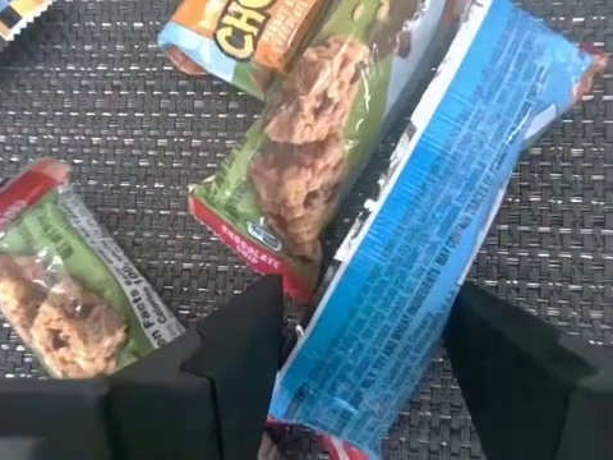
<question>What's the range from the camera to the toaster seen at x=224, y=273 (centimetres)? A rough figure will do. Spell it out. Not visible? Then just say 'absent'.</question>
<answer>absent</answer>
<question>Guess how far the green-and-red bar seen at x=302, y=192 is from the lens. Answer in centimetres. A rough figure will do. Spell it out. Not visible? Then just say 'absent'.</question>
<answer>Nine centimetres</answer>
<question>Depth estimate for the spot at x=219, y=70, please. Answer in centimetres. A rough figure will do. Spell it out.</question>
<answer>Ten centimetres</answer>
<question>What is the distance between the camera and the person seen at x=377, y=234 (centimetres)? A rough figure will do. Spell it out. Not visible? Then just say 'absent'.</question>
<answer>absent</answer>
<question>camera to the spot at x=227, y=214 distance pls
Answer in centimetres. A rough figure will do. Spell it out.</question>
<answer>Ten centimetres</answer>
